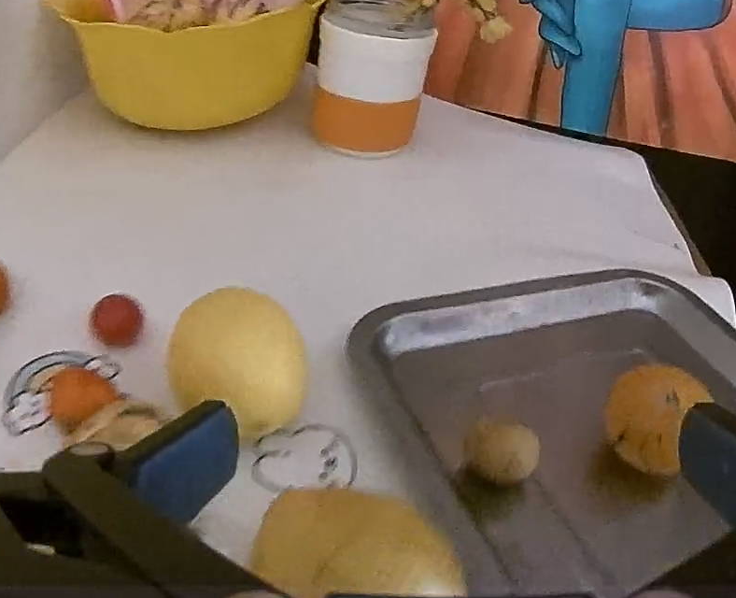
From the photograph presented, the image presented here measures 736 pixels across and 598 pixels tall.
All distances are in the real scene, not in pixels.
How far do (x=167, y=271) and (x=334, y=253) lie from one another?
9.5 cm

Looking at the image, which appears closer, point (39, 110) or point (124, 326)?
point (124, 326)

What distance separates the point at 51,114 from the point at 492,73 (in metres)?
0.535

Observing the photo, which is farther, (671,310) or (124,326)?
(671,310)

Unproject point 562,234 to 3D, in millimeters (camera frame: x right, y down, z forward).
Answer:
(129, -42, 446)

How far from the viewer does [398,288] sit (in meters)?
0.376

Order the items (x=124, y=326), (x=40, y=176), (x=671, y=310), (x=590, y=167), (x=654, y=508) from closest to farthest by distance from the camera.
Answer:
1. (x=654, y=508)
2. (x=124, y=326)
3. (x=671, y=310)
4. (x=40, y=176)
5. (x=590, y=167)

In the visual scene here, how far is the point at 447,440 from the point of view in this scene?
288 millimetres

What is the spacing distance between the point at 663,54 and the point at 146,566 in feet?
2.851

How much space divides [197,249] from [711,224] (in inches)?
31.38

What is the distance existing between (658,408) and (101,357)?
0.242m

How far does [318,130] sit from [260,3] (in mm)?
107

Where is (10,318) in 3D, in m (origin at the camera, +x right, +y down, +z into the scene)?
(-0.177, 0.013, 0.310)

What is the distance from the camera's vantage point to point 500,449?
25.7cm

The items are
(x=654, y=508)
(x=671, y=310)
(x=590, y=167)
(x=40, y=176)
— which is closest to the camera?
(x=654, y=508)

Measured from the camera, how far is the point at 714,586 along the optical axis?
61mm

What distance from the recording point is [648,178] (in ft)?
1.779

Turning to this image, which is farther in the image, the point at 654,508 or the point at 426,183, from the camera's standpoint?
the point at 426,183

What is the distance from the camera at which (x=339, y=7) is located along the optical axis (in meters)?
0.453

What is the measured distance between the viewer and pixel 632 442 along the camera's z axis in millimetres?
262

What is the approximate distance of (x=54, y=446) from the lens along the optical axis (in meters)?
0.255

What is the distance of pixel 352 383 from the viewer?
1.019 feet

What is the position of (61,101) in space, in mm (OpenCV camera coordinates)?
(-250, -151, 501)
